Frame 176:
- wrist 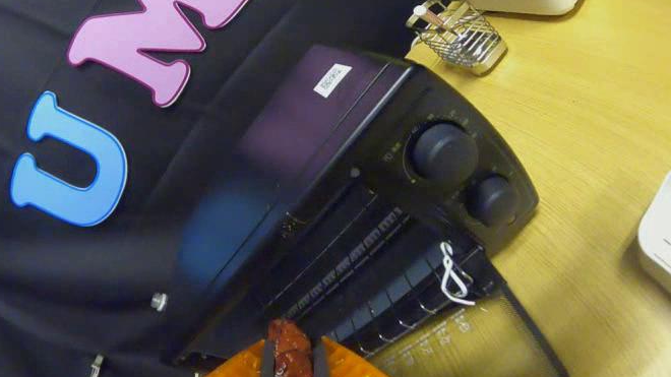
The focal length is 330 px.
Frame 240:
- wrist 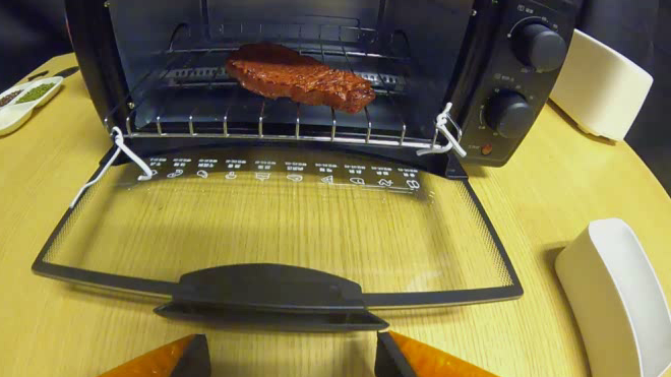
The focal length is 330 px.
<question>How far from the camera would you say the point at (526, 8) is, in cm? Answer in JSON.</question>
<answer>{"answer_cm": 15}</answer>
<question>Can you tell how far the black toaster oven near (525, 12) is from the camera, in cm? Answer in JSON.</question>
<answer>{"answer_cm": 15}</answer>
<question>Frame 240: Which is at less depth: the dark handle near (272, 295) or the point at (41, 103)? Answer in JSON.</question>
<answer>{"answer": "dark handle near (272, 295)"}</answer>
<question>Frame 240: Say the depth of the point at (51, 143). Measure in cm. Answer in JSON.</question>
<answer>{"answer_cm": 25}</answer>
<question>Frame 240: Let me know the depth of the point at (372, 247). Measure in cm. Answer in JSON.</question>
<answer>{"answer_cm": 20}</answer>
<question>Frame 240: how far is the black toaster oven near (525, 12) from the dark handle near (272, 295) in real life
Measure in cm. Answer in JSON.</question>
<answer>{"answer_cm": 23}</answer>
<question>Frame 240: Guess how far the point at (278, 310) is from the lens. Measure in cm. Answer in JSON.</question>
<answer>{"answer_cm": 13}</answer>
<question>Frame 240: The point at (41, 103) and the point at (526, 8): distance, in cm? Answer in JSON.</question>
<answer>{"answer_cm": 52}</answer>
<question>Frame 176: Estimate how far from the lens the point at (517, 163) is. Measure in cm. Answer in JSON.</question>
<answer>{"answer_cm": 19}</answer>
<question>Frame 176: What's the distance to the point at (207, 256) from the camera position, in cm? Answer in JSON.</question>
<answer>{"answer_cm": 25}</answer>
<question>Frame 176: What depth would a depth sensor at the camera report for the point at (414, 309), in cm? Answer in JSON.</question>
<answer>{"answer_cm": 25}</answer>
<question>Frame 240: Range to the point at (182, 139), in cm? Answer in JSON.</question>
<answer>{"answer_cm": 20}</answer>
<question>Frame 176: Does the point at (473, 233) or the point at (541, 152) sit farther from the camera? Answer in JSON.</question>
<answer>{"answer": "point at (541, 152)"}</answer>
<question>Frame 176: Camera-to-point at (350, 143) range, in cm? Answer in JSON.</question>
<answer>{"answer_cm": 16}</answer>
